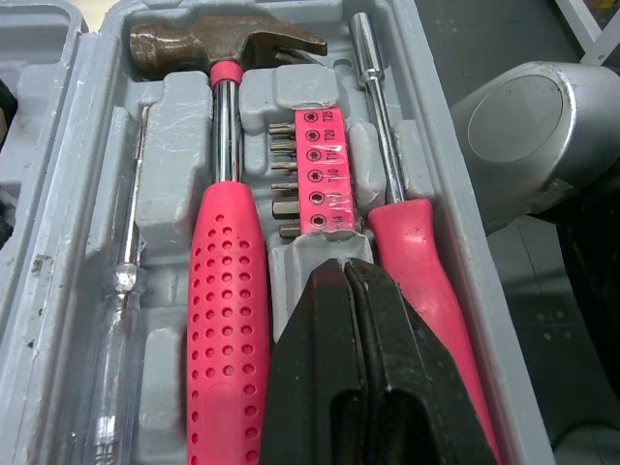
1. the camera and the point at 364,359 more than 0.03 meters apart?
yes
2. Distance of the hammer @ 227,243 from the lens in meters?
0.11 meters from the camera.
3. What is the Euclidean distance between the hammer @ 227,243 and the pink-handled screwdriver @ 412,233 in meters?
Straight line: 0.05 meters.
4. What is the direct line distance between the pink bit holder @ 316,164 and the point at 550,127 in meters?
About 0.19 meters apart.
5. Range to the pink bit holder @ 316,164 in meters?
The camera is 0.12 meters from the pink bit holder @ 316,164.
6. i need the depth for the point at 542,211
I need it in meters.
Looks like 0.26 meters.
